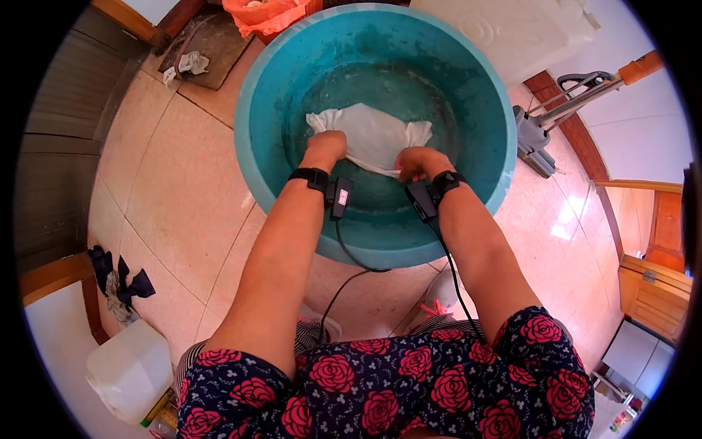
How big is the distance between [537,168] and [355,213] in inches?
22.56

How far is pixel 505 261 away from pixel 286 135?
0.482 metres

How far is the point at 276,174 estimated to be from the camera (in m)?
0.398

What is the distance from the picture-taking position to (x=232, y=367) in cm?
13.4

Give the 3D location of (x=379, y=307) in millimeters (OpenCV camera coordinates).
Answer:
(62, 237, 567)

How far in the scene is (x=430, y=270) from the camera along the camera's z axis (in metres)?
0.567

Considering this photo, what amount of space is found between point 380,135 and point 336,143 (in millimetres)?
168

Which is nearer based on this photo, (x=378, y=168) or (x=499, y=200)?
(x=499, y=200)

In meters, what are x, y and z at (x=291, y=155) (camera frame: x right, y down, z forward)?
(-0.146, -0.143, 0.479)

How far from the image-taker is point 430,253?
0.369 metres

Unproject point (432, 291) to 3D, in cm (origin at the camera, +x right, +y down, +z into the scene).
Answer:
(20.2, 19.1, 55.2)

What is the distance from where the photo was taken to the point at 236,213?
529mm

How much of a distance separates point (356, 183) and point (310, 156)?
0.179m

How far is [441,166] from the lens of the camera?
35.7cm

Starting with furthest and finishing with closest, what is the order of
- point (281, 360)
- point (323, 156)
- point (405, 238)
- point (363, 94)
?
point (363, 94), point (405, 238), point (323, 156), point (281, 360)

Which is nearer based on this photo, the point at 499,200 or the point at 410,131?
the point at 499,200

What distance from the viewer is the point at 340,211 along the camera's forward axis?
350mm

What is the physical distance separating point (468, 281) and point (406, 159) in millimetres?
269

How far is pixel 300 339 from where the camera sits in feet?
1.225

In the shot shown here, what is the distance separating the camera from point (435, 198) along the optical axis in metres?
0.356

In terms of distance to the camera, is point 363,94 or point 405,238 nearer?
point 405,238

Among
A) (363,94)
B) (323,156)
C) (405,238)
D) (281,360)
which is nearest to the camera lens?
(281,360)

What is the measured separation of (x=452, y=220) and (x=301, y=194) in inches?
8.87
